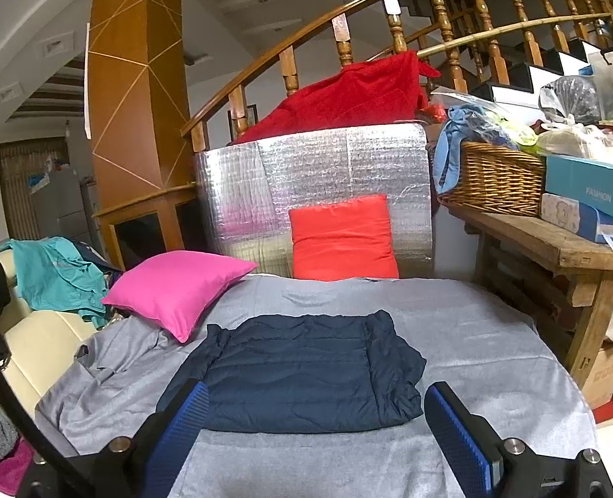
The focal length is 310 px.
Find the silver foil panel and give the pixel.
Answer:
x=319, y=176
